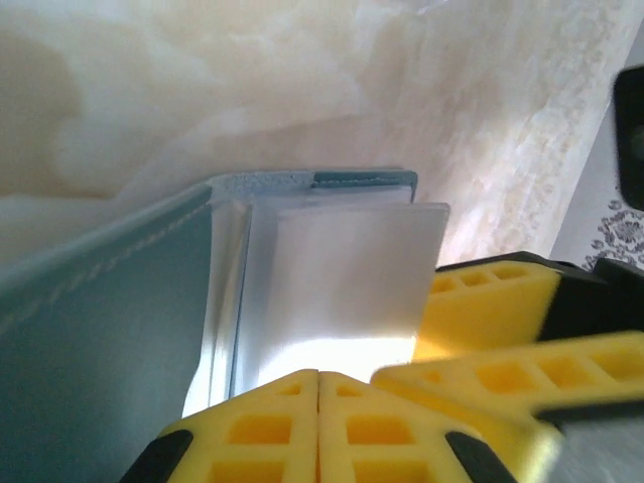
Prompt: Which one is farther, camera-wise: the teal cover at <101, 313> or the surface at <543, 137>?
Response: the surface at <543, 137>

